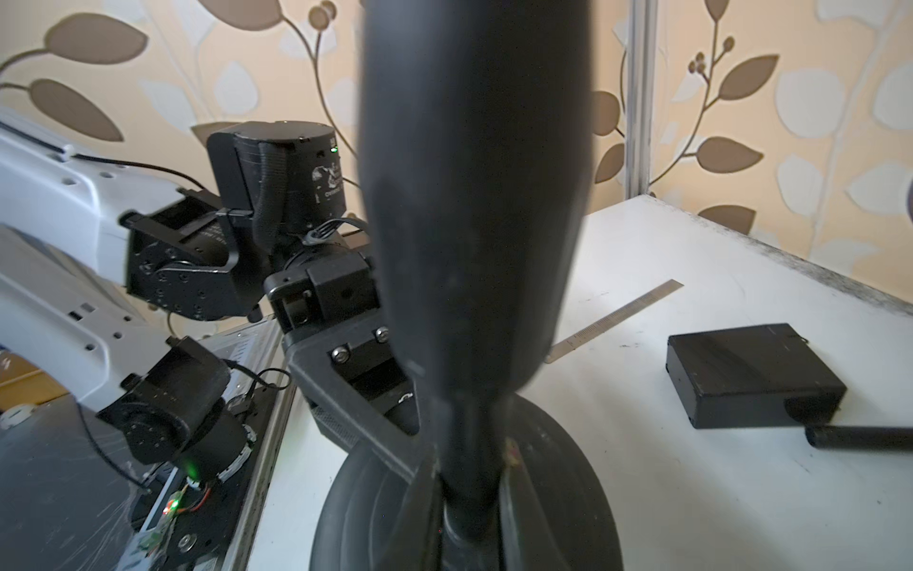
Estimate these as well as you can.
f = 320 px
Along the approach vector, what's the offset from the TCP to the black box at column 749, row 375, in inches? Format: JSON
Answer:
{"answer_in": 5.8}
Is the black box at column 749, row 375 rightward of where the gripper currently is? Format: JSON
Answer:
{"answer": true}
